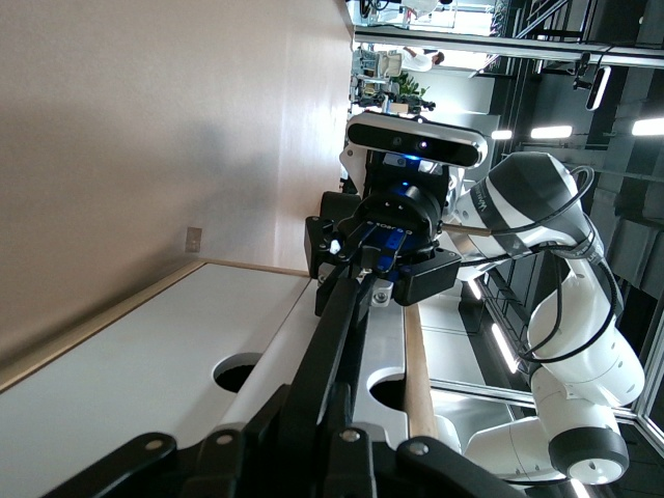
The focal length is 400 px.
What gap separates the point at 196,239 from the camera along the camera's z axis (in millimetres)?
378

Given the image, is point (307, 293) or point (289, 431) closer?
point (289, 431)

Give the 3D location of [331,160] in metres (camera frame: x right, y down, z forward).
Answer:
(-0.011, -0.268, 1.157)

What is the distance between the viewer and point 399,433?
0.18 metres

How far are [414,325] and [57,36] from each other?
26.4 cm

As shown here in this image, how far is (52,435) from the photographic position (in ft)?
0.53

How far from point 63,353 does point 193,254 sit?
0.17 m

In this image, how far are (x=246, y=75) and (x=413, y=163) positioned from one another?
0.25m

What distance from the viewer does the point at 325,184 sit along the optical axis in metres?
1.10

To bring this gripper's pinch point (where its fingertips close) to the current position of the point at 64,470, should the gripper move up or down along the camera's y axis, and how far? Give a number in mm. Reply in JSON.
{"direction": "down", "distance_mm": 18}

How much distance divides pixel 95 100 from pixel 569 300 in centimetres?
52.3

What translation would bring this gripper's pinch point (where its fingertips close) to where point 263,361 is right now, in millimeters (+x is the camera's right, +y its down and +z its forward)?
(-30, -3, 57)

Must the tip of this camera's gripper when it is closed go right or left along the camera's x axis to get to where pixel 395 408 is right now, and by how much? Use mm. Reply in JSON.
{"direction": "right", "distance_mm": 41}

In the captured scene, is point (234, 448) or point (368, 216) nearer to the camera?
point (234, 448)

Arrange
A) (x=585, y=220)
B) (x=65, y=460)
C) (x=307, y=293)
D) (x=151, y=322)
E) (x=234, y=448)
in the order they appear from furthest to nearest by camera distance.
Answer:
(x=585, y=220), (x=307, y=293), (x=151, y=322), (x=65, y=460), (x=234, y=448)

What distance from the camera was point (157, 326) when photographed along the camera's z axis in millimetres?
253

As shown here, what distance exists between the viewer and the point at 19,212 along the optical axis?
0.19 m

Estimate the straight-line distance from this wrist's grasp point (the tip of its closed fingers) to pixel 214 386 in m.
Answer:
0.06

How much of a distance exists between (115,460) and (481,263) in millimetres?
403

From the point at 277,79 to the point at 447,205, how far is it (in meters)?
0.35

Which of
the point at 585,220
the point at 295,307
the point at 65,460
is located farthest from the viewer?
the point at 585,220

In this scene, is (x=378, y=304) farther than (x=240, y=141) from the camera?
No

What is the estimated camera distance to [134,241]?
283 millimetres

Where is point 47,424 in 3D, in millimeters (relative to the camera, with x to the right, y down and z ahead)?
(-121, 72, 167)

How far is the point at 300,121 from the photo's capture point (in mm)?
724

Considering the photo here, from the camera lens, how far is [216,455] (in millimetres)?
105

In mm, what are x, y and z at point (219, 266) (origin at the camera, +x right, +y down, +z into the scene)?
(-107, 12, 370)
